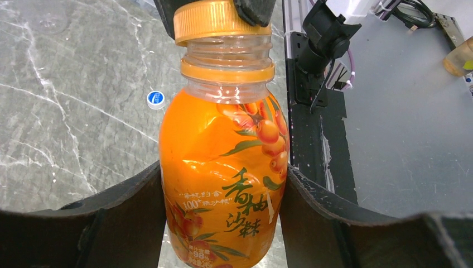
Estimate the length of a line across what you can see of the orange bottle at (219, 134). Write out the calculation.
True size ≈ 5.6 cm
Endpoints: (159, 134), (288, 134)
Apparent size = 288 - 159 = 129 px
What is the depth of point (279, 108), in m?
0.11
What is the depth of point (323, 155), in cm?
44.6
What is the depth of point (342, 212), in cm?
7.2
